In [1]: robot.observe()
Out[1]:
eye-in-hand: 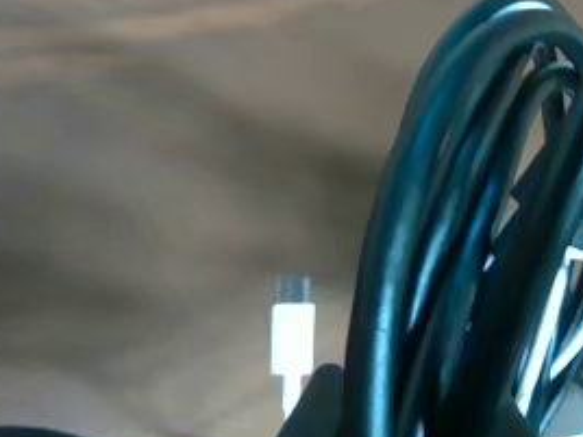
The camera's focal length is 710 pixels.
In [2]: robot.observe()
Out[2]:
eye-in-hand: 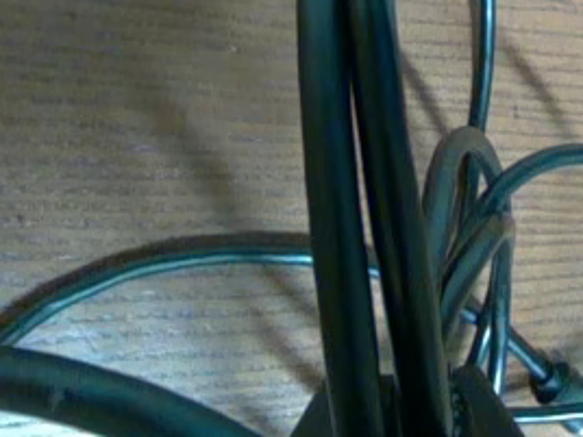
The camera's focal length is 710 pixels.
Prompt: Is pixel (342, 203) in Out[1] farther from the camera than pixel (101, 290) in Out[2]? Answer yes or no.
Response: Yes.

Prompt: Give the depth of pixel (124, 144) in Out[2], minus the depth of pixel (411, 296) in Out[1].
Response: 3.5 inches.

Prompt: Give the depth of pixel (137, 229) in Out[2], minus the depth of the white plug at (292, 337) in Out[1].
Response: -6.6 inches.

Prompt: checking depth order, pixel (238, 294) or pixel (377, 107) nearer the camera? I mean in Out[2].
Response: Pixel (377, 107).

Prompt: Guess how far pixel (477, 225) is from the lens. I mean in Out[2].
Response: 7.4 inches.

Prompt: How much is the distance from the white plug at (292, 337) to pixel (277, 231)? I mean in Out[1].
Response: 2.1 inches.

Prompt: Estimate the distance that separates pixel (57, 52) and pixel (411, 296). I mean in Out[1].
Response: 11.9 inches.

